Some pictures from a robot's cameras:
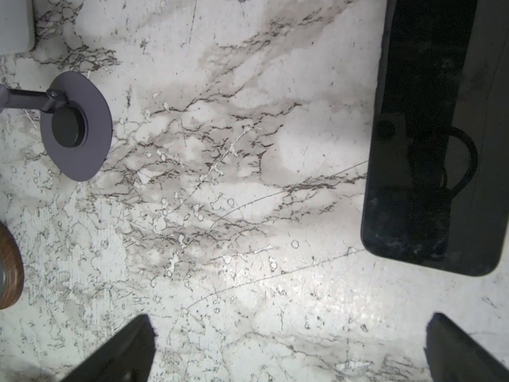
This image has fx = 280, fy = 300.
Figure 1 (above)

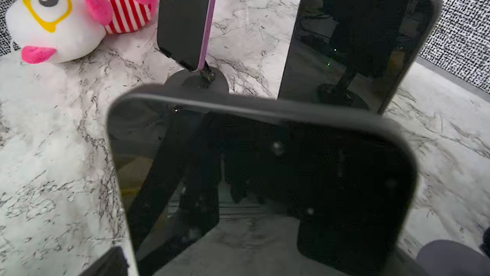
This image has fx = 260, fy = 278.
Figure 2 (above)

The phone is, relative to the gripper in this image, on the right.
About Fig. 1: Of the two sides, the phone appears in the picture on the right.
